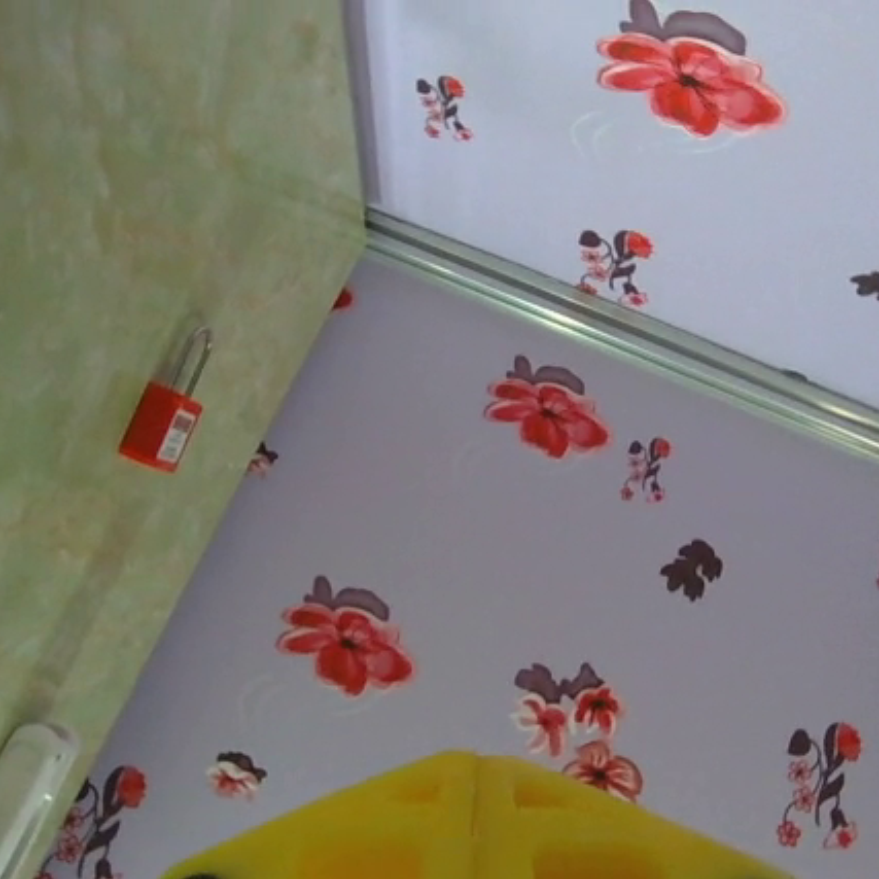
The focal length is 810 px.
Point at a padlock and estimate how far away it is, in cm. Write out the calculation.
Position in the image: (165, 418)
Opposite edges: (146, 383), (201, 407)
Size in the image = √((201 - 146)² + (407 - 383)²) = 60 px
Physical size ≈ 3.4 cm
Depth = focal length × physical size / size in the image = 810 × 3.4 / 60 = 45.9 cm
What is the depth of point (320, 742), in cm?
67.1
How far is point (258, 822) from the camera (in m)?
0.652
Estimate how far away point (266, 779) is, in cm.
66.1
